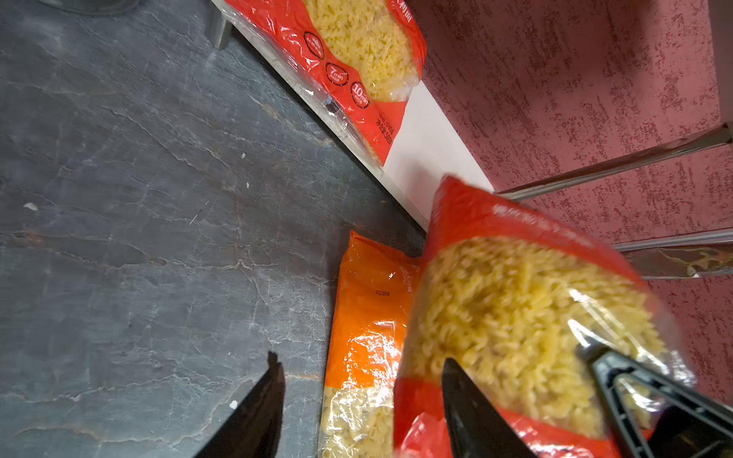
Question: Quick one: fingertip distance to the red short-pasta bag at column 525, row 290 (millimeters)? Roughly is fine. Use a full sentence.
Answer: Right now, the red short-pasta bag at column 525, row 290 is 121 millimeters from the gripper tips.

Question: Robot, how far up or down in your own frame do you need to shift to line up with the red spaghetti pack at column 352, row 43 (millimeters)? Roughly is fine. Use a full sentence.
Answer: In the tool frame, the up-or-down offset from the tool line to the red spaghetti pack at column 352, row 43 is 124 millimeters up.

Question: How far does the hand have to reach forward to get level with the orange macaroni bag at column 378, row 272 (millimeters)? Roughly is fine. Use a full sentence.
Answer: To be level with the orange macaroni bag at column 378, row 272, the gripper must still advance 179 millimeters.

